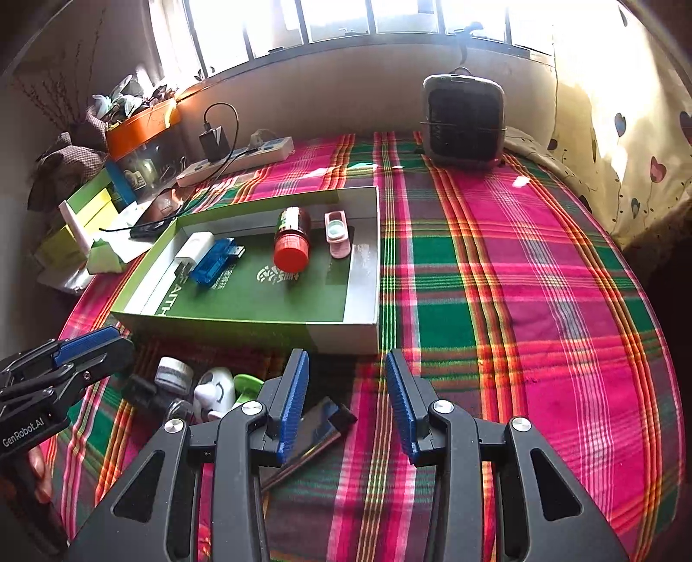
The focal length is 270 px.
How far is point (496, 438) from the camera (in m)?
0.06
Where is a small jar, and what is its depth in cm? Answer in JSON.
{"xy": [292, 238], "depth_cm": 20.1}
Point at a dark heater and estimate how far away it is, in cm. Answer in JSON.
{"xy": [465, 108], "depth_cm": 25.4}
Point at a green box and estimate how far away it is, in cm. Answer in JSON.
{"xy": [155, 301], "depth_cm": 22.5}
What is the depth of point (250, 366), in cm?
16.7
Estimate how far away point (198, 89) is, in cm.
45.9
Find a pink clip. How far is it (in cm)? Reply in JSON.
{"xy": [335, 221], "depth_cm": 21.8}
